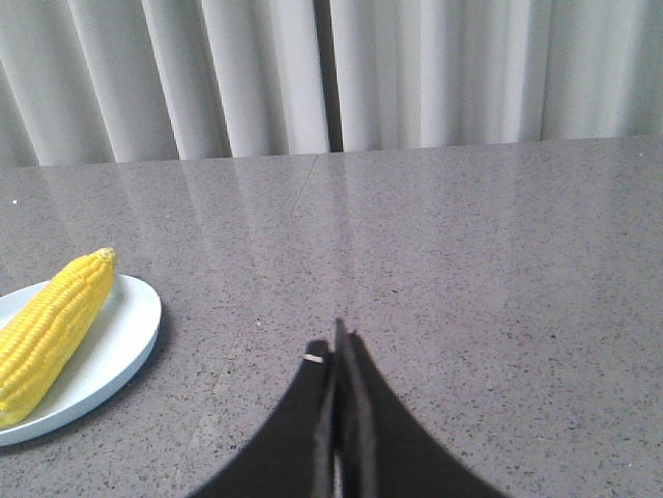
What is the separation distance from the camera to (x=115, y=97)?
776 mm

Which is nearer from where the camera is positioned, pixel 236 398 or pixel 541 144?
pixel 236 398

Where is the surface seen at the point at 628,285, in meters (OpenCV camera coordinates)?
(0.240, 0.039, 0.412)

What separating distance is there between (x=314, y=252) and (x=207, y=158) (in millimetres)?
384

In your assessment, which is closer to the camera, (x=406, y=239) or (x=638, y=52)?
(x=406, y=239)

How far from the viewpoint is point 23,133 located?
835 mm

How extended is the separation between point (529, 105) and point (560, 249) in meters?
0.312

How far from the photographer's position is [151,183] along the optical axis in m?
0.730

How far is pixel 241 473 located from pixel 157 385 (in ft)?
1.078

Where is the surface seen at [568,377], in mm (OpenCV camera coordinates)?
(156, 91, 334)

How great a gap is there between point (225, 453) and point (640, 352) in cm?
28.0

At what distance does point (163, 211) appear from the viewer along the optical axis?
0.638 m

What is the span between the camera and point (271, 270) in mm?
487

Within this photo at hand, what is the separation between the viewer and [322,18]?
69.6 cm

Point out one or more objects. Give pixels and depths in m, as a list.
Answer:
- corn [52, 324]: 0.372 m

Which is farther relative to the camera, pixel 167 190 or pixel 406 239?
pixel 167 190

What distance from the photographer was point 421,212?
562 mm

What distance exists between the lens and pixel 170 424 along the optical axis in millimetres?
333
